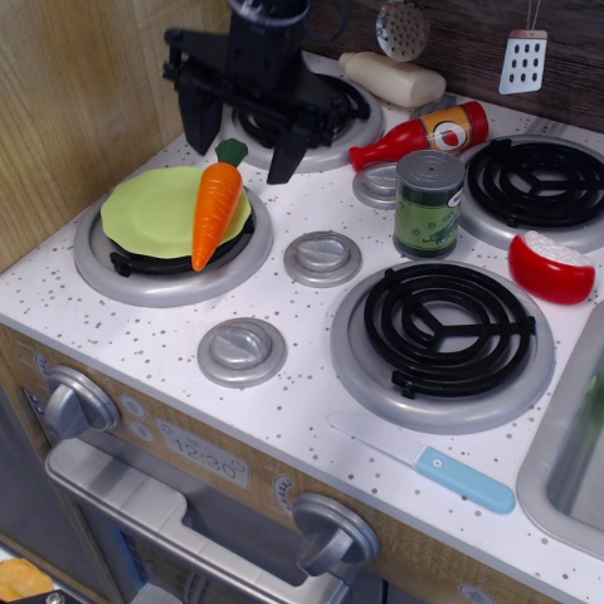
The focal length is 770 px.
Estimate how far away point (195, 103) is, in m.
0.42
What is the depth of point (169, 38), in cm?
40.7
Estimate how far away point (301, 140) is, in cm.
42.0
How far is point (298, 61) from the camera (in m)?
0.42
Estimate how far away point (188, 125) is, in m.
0.44
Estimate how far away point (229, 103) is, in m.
0.43
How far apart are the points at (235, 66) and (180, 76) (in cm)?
3.7
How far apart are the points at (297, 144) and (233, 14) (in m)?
0.08
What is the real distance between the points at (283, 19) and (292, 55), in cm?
4.9
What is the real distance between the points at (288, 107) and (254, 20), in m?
0.07
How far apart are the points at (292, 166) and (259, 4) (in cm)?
9.9
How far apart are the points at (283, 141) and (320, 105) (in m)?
0.03
